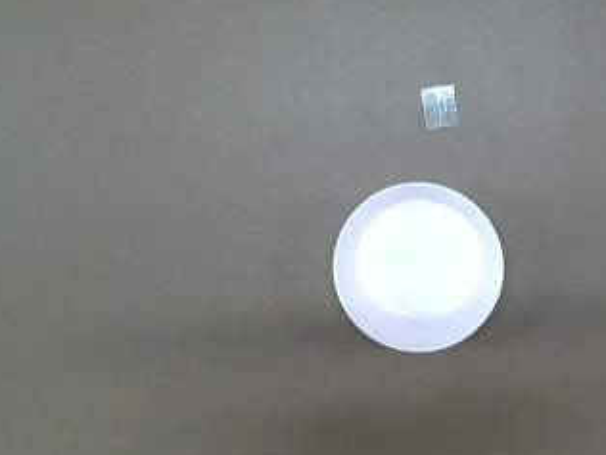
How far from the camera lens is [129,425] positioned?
23.94 inches

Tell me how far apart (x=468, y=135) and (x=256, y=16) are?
0.584ft

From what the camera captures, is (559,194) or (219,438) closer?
(559,194)

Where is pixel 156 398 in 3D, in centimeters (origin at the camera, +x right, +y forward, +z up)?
(-11.3, 60.2, -13.5)

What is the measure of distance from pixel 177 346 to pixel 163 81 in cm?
20.1

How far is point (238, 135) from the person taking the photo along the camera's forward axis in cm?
57.4

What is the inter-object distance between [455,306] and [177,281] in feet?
0.702

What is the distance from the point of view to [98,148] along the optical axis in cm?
59.1

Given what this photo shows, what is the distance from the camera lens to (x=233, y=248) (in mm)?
582

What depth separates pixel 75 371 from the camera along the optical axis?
2.004 ft

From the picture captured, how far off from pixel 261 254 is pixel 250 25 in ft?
0.552

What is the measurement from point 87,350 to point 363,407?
0.220m

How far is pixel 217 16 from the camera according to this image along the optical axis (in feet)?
1.865

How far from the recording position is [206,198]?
0.582 meters

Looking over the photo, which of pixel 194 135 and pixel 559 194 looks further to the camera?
pixel 194 135

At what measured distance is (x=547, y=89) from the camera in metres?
0.533

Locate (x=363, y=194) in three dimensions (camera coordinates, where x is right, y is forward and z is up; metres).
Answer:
(0.047, 0.562, 0.024)

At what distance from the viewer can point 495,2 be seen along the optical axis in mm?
534

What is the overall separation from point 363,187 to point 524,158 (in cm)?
12.2

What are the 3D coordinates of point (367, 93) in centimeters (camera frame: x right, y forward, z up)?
(4.9, 55.5, 9.9)
